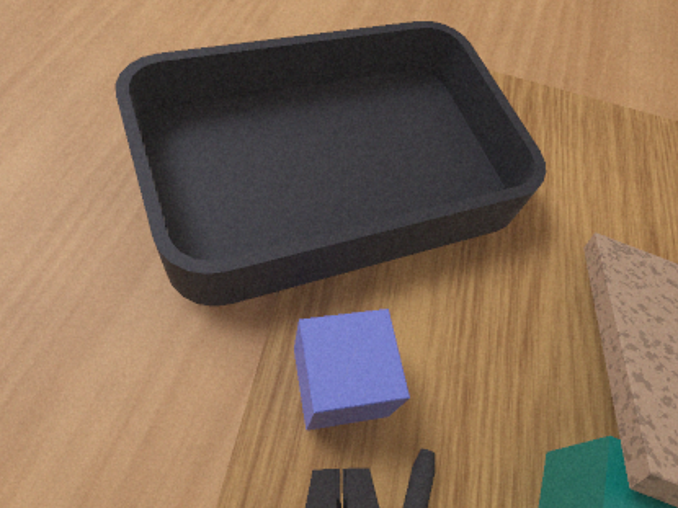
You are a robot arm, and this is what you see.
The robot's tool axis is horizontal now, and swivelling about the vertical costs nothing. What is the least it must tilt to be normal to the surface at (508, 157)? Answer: About 0 degrees.
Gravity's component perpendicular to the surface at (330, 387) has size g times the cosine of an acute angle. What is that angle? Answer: About 0 degrees.
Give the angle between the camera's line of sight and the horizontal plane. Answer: About 59 degrees.
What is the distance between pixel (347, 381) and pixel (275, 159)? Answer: About 12.6 cm.
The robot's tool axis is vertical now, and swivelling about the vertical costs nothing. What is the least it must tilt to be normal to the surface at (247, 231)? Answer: About 0 degrees.
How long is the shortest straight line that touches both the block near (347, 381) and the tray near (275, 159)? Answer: About 2.7 cm.
